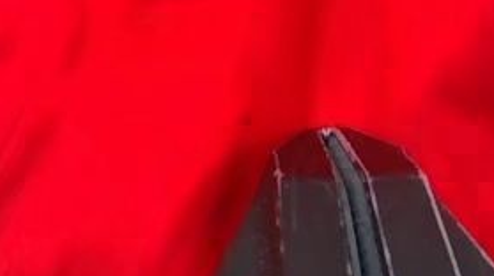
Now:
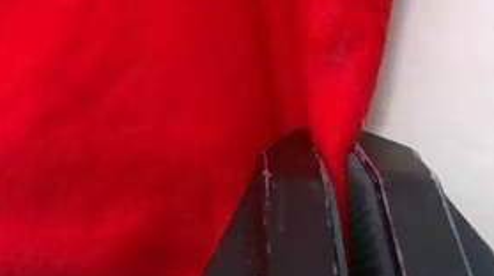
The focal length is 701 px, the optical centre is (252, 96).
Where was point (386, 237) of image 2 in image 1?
on the gripper
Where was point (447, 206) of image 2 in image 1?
on the gripper
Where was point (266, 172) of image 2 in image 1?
on the gripper
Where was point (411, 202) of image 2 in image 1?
on the gripper
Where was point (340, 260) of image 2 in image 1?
on the gripper
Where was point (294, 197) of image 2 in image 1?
on the gripper
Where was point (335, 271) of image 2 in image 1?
on the gripper
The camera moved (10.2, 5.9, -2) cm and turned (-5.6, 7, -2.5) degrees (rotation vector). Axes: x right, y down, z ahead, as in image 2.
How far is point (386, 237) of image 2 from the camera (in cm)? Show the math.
In image 1: it moves with the camera, so can't triangulate
Depth: about 6.9 cm
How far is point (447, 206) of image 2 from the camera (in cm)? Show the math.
In image 1: it moves with the camera, so can't triangulate
Depth: about 7.3 cm
